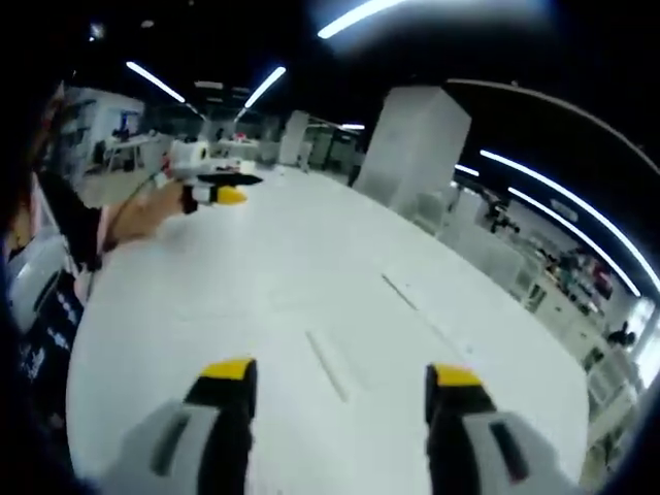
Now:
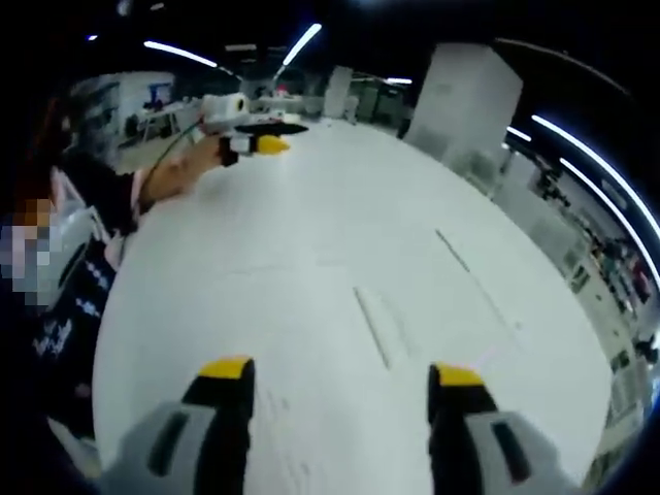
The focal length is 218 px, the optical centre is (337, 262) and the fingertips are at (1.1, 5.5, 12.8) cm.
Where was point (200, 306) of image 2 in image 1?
[165, 347]
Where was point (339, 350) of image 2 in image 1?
[297, 387]
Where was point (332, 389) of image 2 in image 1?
[294, 421]
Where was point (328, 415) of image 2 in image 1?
[294, 443]
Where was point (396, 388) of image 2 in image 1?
[352, 416]
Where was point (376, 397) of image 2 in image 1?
[336, 426]
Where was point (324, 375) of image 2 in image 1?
[285, 410]
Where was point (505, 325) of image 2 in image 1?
[456, 351]
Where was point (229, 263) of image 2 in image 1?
[190, 307]
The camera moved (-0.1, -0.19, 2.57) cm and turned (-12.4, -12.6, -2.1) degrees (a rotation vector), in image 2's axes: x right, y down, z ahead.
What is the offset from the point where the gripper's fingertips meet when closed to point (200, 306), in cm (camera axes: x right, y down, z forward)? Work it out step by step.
In image 1: (165, 347)
Lens distortion: too large to triangulate
Depth ≈ 19.2 cm
Right of the camera ≈ -14.4 cm
Down from the camera ≈ 4.6 cm
From the fingertips = (right, down, depth) − fingertips = (-14.4, 4.6, 19.2) − (1.1, 5.5, 12.8) = (-15.5, -0.9, 6.4) cm
Between the fingers? no
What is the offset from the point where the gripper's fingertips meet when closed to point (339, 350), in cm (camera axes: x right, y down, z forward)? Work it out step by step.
In image 1: (297, 387)
Lens distortion: too large to triangulate
Depth ≈ 19.2 cm
Right of the camera ≈ 0.2 cm
Down from the camera ≈ 8.2 cm
From the fingertips = (right, down, depth) − fingertips = (0.2, 8.2, 19.2) − (1.1, 5.5, 12.8) = (-0.9, 2.7, 6.4) cm
Between the fingers? no
